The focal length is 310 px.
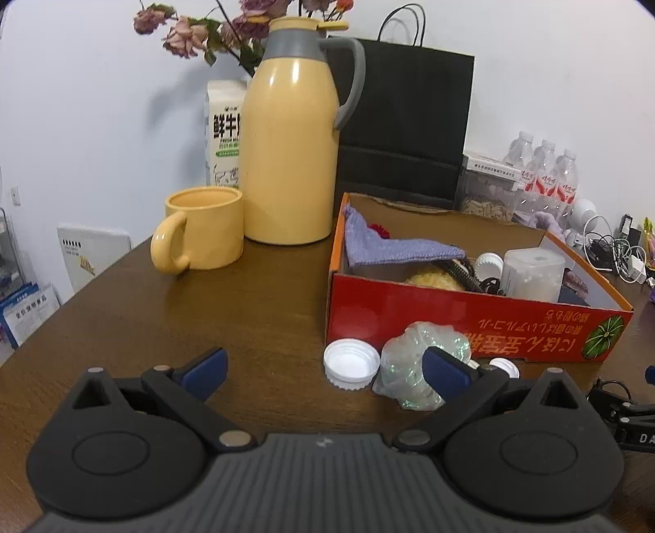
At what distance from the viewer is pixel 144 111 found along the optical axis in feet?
1.938

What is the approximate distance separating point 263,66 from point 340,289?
30.7 cm

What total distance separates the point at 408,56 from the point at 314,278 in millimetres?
396

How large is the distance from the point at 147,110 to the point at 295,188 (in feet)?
1.811

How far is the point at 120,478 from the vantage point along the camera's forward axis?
0.038 metres

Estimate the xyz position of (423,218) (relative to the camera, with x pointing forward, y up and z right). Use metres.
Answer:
(0.406, 0.077, 0.136)

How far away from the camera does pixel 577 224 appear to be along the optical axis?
509 millimetres

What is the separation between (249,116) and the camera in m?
0.338

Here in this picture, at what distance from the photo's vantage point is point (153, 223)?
0.739 metres

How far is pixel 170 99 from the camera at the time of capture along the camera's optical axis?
572 mm

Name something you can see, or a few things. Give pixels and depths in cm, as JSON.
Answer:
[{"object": "caps", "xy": [351, 364], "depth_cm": 20.8}]

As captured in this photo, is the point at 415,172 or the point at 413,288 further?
the point at 415,172

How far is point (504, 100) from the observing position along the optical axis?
47.5 cm

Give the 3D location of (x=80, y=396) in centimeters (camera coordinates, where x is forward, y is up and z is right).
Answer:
(6.4, -3.7, -7.3)

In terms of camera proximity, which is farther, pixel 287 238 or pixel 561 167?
pixel 561 167

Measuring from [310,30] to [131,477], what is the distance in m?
0.432

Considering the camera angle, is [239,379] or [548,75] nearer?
[239,379]

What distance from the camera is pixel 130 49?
50.5cm
